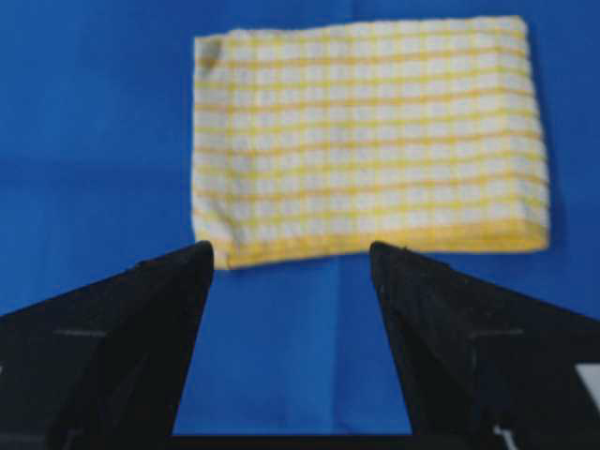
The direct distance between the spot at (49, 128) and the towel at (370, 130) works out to 18.3 cm.
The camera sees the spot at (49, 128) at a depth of 34.9 cm.
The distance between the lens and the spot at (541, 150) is 30.8 cm.
